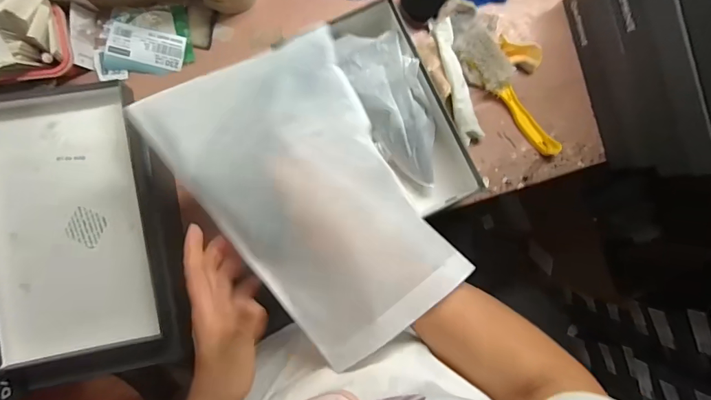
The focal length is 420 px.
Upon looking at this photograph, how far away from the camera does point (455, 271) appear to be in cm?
35.1

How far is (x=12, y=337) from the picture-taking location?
0.482m

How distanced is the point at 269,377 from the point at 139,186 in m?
0.265

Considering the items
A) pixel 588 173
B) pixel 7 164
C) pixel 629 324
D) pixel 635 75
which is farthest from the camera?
pixel 588 173

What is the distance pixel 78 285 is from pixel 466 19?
647 millimetres

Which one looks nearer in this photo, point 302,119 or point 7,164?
point 302,119

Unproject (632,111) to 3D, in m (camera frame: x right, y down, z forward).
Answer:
(0.400, -0.128, 0.609)

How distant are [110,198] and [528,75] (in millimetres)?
640

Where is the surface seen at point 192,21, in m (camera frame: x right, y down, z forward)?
(-0.237, -0.260, 0.614)

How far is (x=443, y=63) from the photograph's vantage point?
63.7 centimetres

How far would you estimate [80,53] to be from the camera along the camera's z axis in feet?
1.903

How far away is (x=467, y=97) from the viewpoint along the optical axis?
0.641 meters

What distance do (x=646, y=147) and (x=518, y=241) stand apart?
2.484 ft

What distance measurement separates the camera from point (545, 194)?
4.199 ft

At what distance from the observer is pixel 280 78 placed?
0.394 metres

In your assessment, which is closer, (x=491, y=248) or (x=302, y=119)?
(x=302, y=119)

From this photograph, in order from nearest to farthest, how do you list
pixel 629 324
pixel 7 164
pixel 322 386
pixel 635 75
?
pixel 322 386, pixel 7 164, pixel 635 75, pixel 629 324

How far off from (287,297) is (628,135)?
56.1cm

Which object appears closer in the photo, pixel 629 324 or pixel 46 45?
pixel 46 45

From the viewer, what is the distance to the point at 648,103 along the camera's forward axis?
0.578 m

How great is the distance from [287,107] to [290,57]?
0.068 meters

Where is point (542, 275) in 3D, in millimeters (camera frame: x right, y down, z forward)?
(568, 230, 1278)

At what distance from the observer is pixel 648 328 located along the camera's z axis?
1064 mm
